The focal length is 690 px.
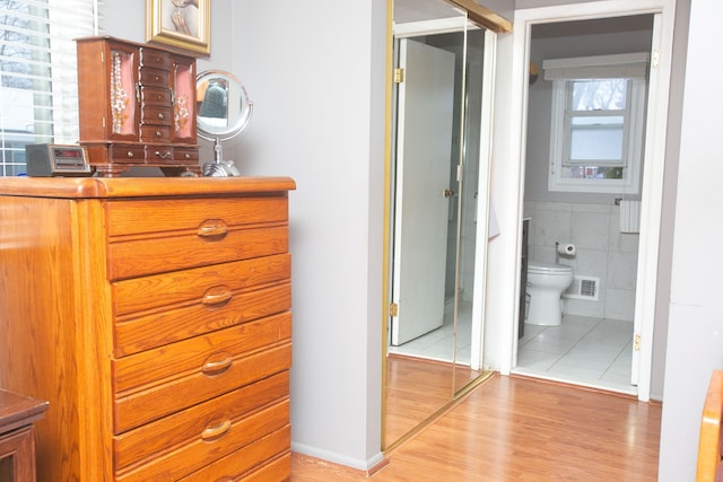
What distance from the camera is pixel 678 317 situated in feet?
6.65

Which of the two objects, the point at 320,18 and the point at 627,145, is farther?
the point at 627,145

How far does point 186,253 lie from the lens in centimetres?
192

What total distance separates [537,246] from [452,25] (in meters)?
2.88

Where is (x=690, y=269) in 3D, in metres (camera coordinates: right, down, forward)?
(0.96, 0.08, 2.00)

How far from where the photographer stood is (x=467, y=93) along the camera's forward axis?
3582 millimetres

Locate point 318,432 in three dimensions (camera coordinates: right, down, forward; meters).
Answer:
(-0.18, 0.78, 2.78)

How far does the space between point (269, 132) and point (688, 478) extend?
1.90 meters

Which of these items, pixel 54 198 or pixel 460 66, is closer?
pixel 54 198

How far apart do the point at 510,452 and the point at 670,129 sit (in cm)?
180

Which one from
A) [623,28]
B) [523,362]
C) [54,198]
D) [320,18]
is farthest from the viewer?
[623,28]

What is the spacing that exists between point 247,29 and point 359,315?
1225mm

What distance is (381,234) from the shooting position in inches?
105

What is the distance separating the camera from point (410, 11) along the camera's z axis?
9.34ft

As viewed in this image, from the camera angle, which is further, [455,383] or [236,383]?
[455,383]

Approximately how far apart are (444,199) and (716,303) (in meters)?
1.63

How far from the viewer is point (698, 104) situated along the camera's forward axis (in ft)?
6.46

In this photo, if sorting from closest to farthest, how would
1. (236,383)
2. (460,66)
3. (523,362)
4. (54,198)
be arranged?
(54,198)
(236,383)
(460,66)
(523,362)

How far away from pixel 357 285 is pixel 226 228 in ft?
2.36

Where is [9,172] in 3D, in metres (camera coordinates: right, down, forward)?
(-1.04, -0.20, 2.04)

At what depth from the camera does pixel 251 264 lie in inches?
85.1

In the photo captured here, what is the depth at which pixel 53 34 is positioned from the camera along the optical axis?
211cm

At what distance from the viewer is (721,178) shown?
1.95 m
